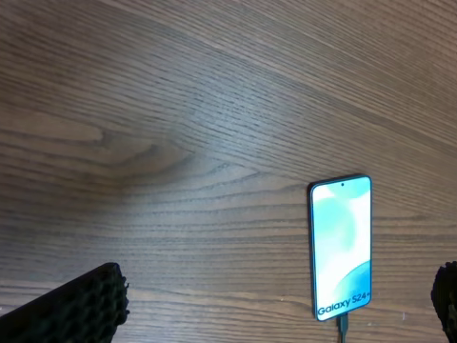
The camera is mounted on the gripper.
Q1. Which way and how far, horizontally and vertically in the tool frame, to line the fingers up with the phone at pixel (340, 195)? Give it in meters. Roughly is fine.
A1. 0.07 meters to the right / 0.09 meters down

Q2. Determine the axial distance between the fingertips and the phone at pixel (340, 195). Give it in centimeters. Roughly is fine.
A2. 20 centimeters

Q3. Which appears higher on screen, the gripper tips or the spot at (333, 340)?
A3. the gripper tips

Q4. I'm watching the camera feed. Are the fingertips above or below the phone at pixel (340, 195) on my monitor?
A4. below

